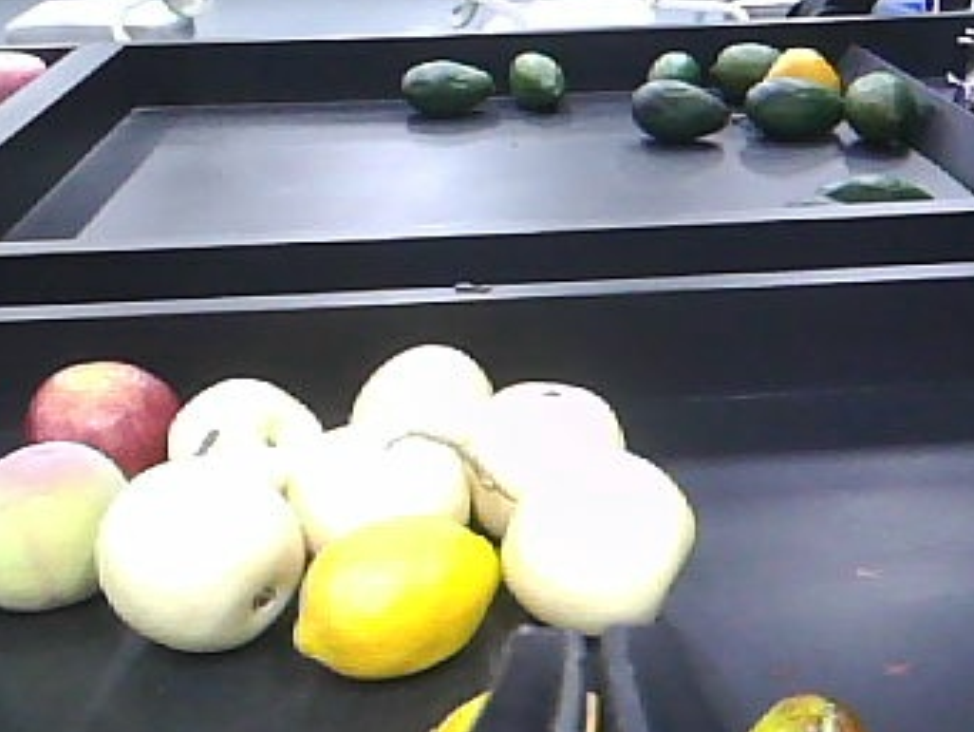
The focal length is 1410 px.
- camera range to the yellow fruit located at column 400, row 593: 0.575 m
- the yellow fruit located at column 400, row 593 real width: 0.080 m
